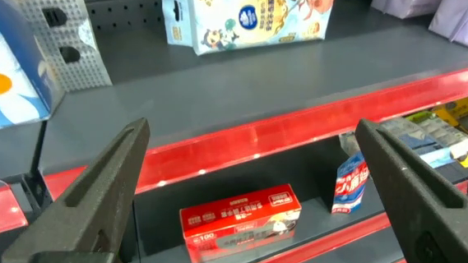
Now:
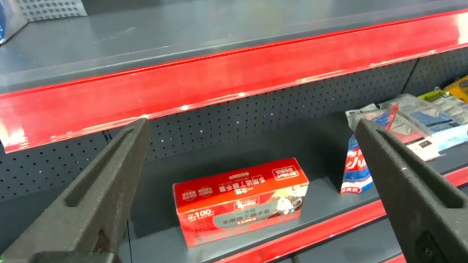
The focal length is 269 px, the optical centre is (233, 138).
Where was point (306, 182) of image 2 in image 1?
[299, 207]
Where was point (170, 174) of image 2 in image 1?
[176, 194]
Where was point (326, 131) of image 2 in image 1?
[320, 152]
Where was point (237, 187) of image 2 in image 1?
[237, 213]
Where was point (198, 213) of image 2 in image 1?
[202, 236]
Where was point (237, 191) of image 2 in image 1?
[237, 217]
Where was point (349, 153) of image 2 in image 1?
[338, 180]
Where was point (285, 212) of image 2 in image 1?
[280, 233]
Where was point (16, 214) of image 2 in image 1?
hidden
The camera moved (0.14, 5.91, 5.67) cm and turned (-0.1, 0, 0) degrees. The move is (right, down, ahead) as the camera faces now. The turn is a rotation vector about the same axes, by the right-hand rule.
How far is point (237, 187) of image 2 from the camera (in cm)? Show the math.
Match in image 1: (237, 213)
Lens distortion: small
Without the rotation = (237, 213) rotated by (0.1, 0, 0) degrees = (237, 212)
Disparity in y = 212 − 187 = 25 px
Pixels from centre = 212 − 138 = 74 px
Depth = (focal length × move down − pixels from centre × move ahead) / disparity = (269 × 5.91 − 74 × 5.67) / 25 = (1589.79 − 419.58) / 25 = 1170.21 / 25 = 46.8 cm
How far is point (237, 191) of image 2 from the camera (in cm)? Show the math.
Match in image 1: (237, 217)
Lens distortion: small
Without the rotation = (237, 217) rotated by (0.1, 0, 0) degrees = (237, 216)
Disparity in y = 216 − 191 = 25 px
Pixels from centre = 216 − 138 = 78 px
Depth = (focal length × move down − pixels from centre × move ahead) / disparity = (269 × 5.91 − 78 × 5.67) / 25 = (1589.79 − 442.26) / 25 = 1147.53 / 25 = 45.9 cm
